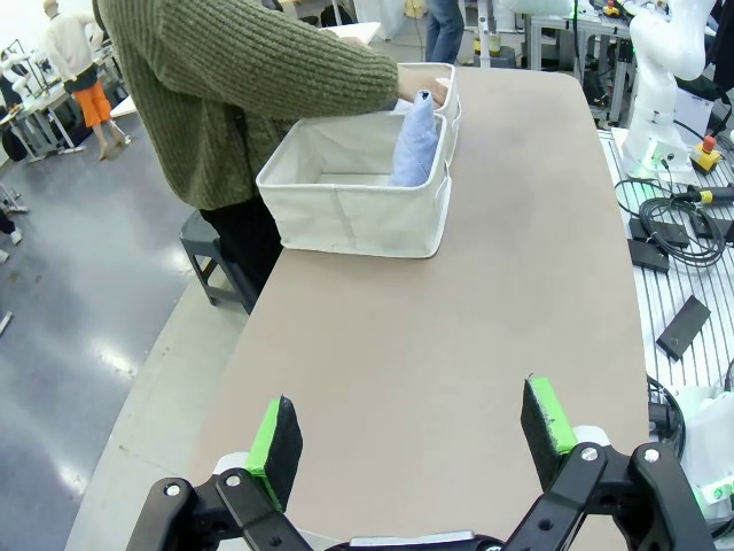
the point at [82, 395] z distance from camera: 1.64m.
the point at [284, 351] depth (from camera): 0.59m.
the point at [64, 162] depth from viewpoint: 3.44m.
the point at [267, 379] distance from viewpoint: 0.57m.
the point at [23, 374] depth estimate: 1.78m.
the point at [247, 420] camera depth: 0.53m.
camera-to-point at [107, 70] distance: 3.57m.
